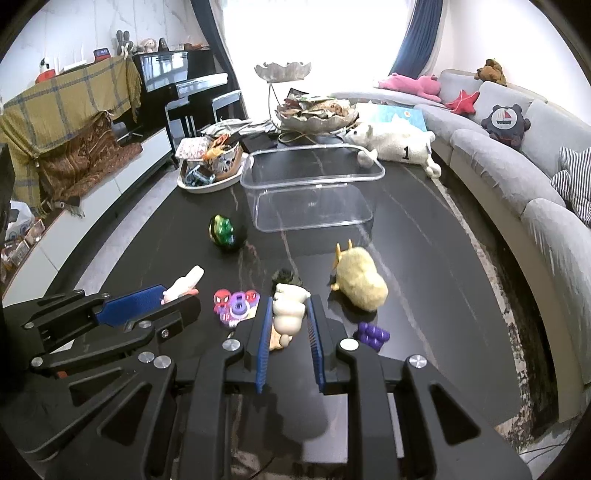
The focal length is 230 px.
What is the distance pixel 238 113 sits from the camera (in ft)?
8.118

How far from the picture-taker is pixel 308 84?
223.7cm

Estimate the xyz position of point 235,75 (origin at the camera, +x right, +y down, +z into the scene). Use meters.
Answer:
(-0.637, -1.956, 2.113)

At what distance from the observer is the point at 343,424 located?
16.9cm

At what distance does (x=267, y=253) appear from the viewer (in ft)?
1.167

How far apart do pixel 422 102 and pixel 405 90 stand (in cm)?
41.7

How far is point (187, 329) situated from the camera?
263 millimetres

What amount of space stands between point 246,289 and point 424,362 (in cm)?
26.9

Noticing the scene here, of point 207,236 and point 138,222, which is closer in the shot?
point 207,236

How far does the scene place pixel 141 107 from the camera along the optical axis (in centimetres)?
131.3

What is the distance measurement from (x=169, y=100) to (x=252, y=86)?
1.325m

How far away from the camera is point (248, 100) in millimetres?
2404

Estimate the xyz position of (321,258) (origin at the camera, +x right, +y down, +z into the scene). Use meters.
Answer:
(0.048, 0.026, 0.338)

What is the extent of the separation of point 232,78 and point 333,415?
2953mm

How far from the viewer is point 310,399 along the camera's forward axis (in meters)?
0.194

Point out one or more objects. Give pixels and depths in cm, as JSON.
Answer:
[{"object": "small dark green toy tank", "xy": [286, 275], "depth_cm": 28.2}]

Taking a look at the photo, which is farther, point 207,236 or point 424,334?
point 207,236

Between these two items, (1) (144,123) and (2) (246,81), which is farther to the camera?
(2) (246,81)
